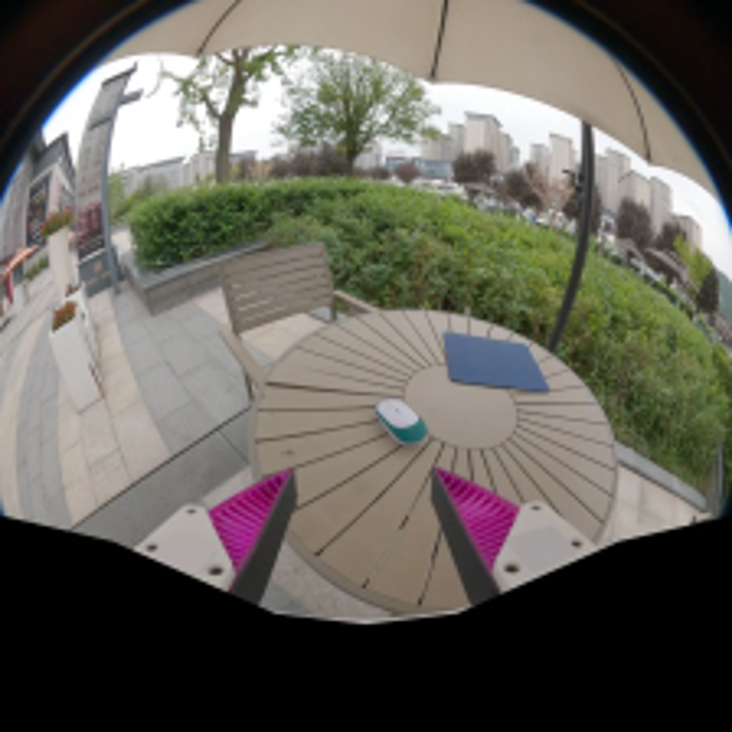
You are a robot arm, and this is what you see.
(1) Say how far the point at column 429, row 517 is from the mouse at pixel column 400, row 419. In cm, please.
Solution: 16.6
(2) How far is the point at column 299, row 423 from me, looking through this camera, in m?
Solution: 0.469
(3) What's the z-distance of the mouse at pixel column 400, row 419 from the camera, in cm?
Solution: 45.4
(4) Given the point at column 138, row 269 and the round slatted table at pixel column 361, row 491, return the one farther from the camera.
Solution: point at column 138, row 269
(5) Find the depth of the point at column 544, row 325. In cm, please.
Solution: 150.0
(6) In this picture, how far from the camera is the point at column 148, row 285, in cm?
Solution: 209.2
